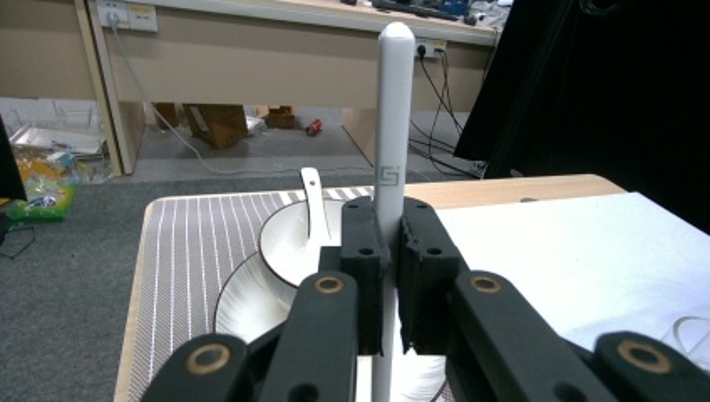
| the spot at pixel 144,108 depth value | 1.9 meters |
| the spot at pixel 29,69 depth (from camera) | 1.2 meters |
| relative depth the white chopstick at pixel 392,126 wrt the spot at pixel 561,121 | -1.4 meters |
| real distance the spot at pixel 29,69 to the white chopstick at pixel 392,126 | 1.7 meters |
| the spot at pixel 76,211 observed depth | 1.3 meters |
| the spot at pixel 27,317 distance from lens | 1.0 meters |
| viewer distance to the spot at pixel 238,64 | 1.5 meters |
